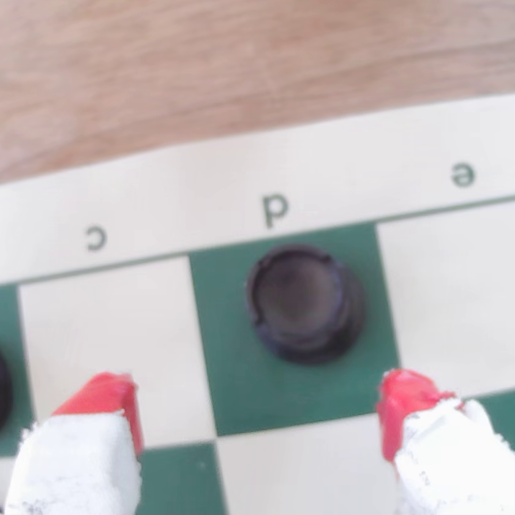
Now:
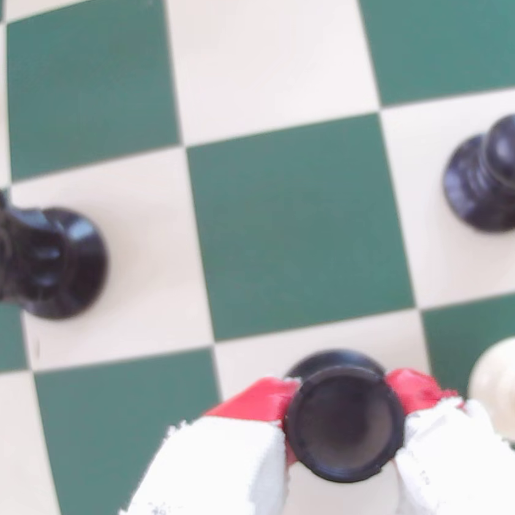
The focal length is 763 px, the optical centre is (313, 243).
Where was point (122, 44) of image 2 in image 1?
[177, 508]
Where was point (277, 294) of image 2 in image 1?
out of view
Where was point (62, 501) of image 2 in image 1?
out of view
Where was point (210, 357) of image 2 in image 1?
out of view
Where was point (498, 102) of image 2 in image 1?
out of view
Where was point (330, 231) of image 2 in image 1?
out of view
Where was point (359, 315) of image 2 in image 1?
out of view
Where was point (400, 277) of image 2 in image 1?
out of view
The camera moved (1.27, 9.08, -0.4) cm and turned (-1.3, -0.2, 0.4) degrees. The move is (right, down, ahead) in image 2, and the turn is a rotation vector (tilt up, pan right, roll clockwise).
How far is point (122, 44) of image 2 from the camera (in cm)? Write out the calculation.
Match in image 1: (177, 508)
Lens distortion: too large to triangulate
Depth by eye ≈ 14.6 cm
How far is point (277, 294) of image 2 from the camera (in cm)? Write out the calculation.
Match in image 1: out of view, so can't triangulate
Depth by eye ≈ 13.8 cm
